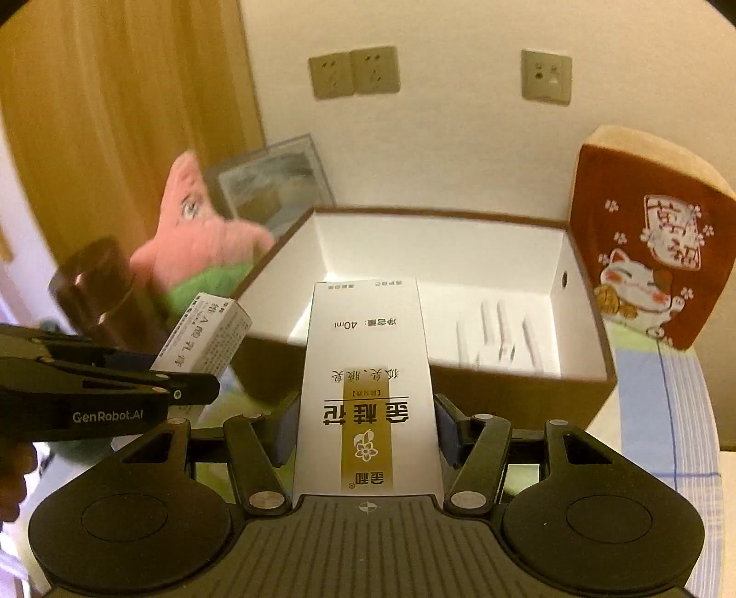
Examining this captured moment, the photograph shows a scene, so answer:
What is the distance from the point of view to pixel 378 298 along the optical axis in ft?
0.55

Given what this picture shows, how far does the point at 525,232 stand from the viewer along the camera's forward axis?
386 mm

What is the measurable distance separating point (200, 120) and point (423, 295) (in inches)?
19.09

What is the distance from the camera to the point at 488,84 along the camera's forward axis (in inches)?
17.78

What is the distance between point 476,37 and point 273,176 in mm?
447

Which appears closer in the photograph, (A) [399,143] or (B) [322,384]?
(B) [322,384]

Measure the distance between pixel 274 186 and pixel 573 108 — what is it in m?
0.56

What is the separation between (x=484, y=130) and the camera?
0.51m

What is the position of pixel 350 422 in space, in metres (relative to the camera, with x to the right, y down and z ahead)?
(-0.006, 0.039, 0.125)

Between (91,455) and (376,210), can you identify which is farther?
(376,210)

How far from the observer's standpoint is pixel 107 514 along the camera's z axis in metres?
0.04

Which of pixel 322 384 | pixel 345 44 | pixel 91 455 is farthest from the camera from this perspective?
pixel 345 44

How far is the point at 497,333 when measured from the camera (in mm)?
399

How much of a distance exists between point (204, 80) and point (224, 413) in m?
0.55

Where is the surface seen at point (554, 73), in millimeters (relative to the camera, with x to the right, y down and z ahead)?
(306, -395, 390)

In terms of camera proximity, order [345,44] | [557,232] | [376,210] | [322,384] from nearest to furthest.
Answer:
1. [322,384]
2. [557,232]
3. [376,210]
4. [345,44]

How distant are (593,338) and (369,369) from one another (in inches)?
8.85

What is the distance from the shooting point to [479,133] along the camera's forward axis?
0.52m

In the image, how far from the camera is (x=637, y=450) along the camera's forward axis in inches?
9.92

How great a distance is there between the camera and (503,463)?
2.71 inches

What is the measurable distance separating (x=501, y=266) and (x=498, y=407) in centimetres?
24.4

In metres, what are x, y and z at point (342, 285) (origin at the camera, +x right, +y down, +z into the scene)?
(-0.012, -0.016, 0.175)

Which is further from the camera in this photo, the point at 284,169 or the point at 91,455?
the point at 284,169
